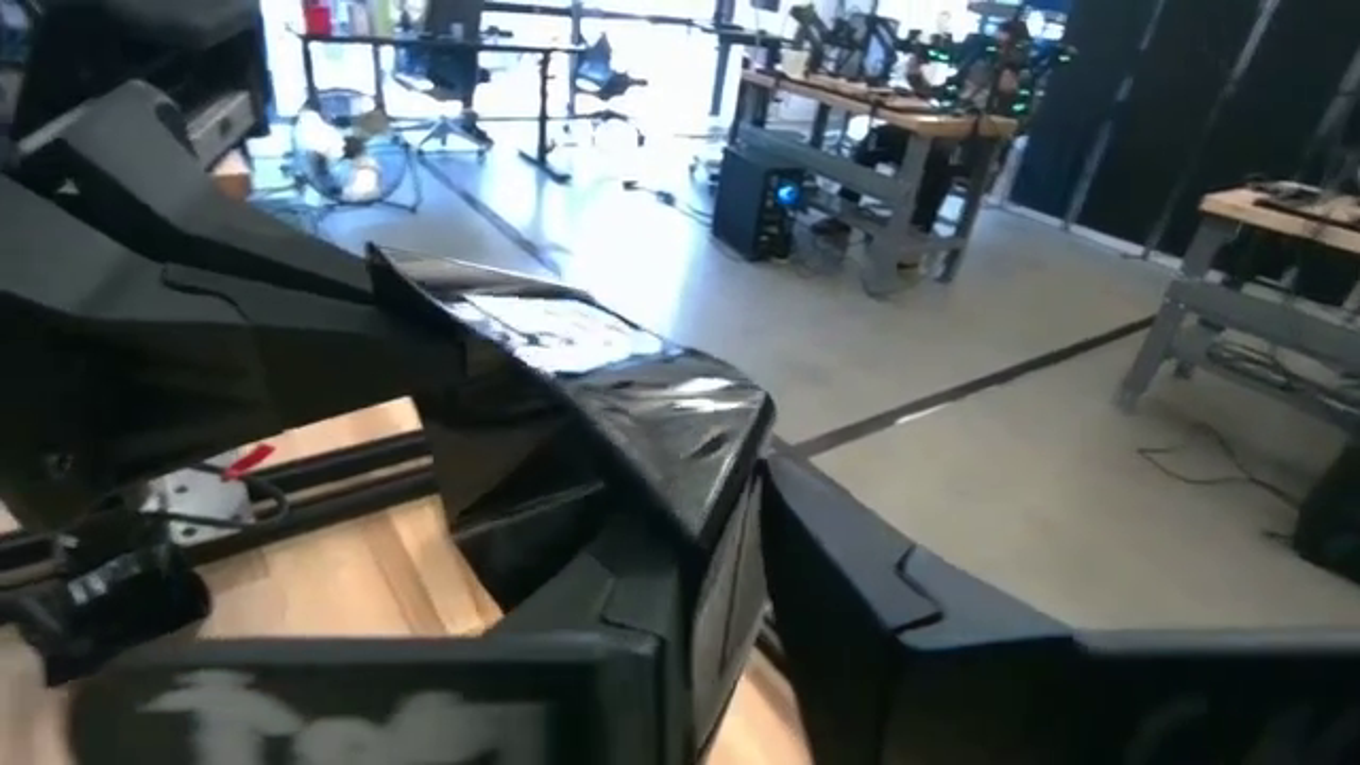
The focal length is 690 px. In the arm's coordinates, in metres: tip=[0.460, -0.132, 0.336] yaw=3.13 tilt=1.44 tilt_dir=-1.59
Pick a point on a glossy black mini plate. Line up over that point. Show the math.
Glossy black mini plate: at (640, 404)
Going straight down, the gripper lands at: (742, 494)
Offset right in the picture ≈ -0.017 m
Offset up in the picture ≈ 0.007 m
Picture right, in the arm's axes = (cos(yaw), sin(yaw)) = (cos(3.13), sin(3.13)) = (-1.000, 0.012)
Picture up, in the arm's axes = (-sin(yaw), cos(yaw)) = (-0.012, -1.000)
Move = offset right × picture right + offset up × picture up = -0.017 × (-1.000, 0.012) + 0.007 × (-0.012, -1.000) = (0.017, -0.007) m
Target = tip + move = (0.460, -0.132) + (0.017, -0.007) = (0.477, -0.139) m
Length of the move = √(0.017² + (-0.007)²) = 0.018 m
Lined up before the move (within 0.02 m)? 0.018 < 0.02, so yes
